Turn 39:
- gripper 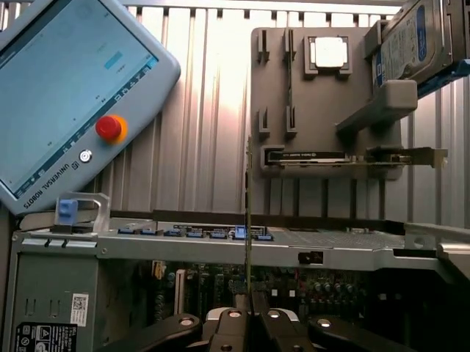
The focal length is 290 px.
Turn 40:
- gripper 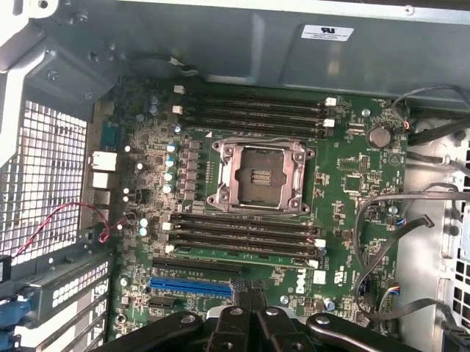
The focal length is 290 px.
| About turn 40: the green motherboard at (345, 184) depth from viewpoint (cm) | 29.0 |
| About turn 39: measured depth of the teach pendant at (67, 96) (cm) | 38.5 |
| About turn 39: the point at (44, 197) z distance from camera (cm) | 37.2 |
